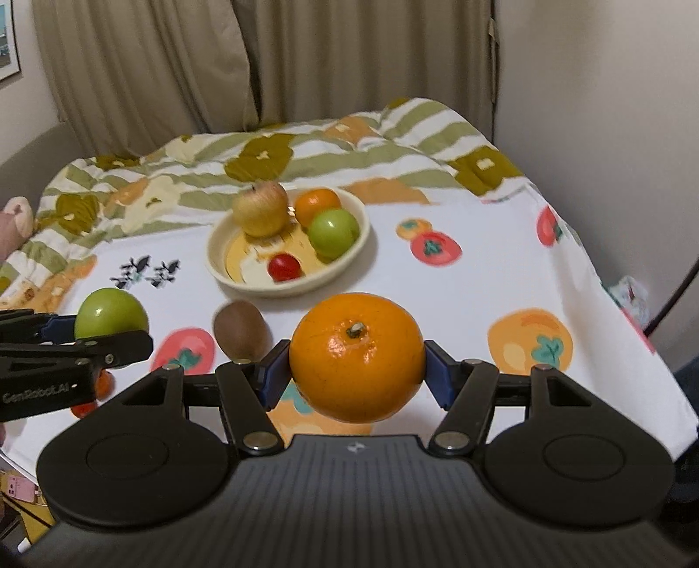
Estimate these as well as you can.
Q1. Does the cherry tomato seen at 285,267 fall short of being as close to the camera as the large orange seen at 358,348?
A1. Yes.

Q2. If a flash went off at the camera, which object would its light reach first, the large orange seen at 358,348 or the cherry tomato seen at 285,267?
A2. The large orange.

